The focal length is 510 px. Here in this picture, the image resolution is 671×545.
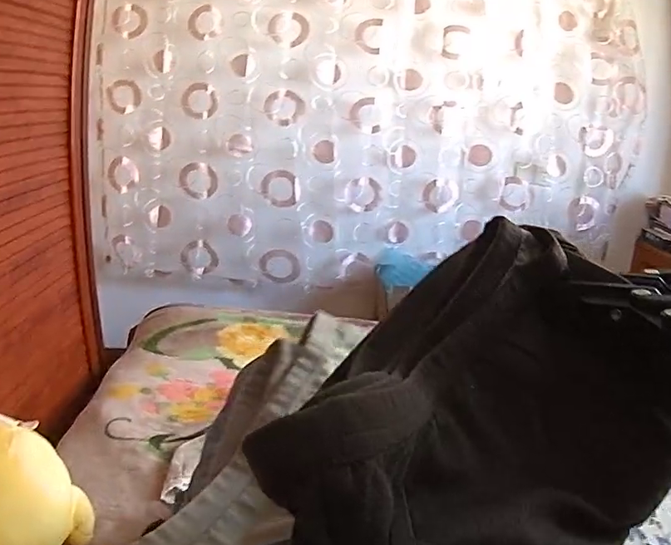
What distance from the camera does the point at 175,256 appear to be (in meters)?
2.037

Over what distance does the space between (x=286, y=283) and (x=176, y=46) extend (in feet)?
3.519

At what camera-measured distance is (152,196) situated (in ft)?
6.446

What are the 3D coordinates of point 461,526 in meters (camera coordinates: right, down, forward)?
(0.035, 0.069, 0.124)

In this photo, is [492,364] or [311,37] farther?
[311,37]

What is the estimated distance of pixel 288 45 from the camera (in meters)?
1.826

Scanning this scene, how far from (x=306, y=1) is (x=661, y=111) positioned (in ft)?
5.194

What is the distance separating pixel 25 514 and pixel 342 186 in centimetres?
171.1

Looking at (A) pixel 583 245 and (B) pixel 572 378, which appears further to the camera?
(A) pixel 583 245

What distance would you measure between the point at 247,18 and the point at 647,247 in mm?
1926

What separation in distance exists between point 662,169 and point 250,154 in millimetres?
1797

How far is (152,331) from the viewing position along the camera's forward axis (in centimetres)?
127.1

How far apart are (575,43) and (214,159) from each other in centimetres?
153.8

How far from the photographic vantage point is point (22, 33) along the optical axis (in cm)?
70.7

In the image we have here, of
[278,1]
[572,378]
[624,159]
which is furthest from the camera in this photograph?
[624,159]

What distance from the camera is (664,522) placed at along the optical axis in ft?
1.109

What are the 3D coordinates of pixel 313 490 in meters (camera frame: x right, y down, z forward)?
(-0.005, 0.042, 0.092)

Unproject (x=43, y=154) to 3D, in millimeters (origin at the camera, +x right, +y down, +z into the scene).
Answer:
(-557, -252, 858)

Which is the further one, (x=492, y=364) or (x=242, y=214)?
(x=242, y=214)

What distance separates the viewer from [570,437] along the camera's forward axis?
149mm

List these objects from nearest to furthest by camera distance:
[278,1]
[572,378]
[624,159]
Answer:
1. [572,378]
2. [278,1]
3. [624,159]

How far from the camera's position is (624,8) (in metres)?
1.763

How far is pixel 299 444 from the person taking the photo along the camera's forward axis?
0.097 metres
